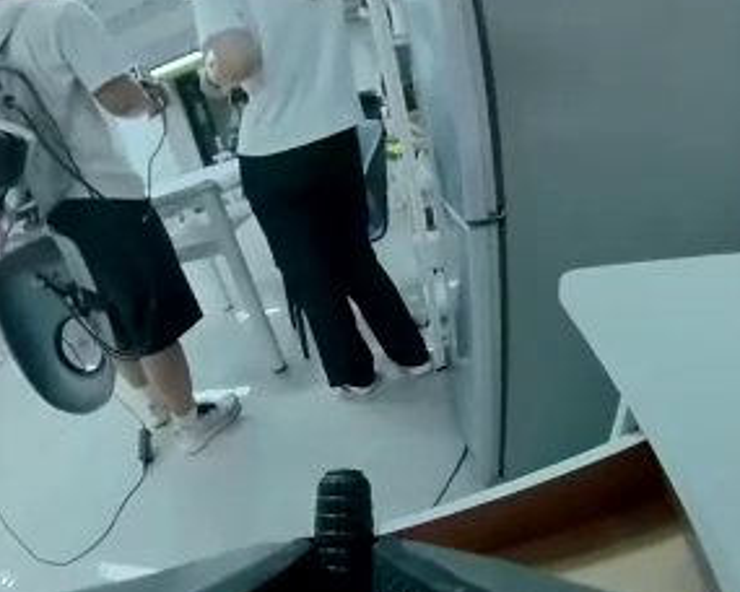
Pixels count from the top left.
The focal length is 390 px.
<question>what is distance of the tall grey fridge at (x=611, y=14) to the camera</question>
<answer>Seen from the camera, the tall grey fridge at (x=611, y=14) lies at a depth of 434 mm.</answer>
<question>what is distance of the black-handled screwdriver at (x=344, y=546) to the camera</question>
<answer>Seen from the camera, the black-handled screwdriver at (x=344, y=546) lies at a depth of 100 mm.</answer>
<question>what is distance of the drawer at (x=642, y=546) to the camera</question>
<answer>Seen from the camera, the drawer at (x=642, y=546) lies at a depth of 280 mm.</answer>
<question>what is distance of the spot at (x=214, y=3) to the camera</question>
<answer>Seen from the camera, the spot at (x=214, y=3) lies at a depth of 689 mm.</answer>
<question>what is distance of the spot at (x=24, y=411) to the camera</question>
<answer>Seen from the camera, the spot at (x=24, y=411) lies at a depth of 1591 mm.</answer>
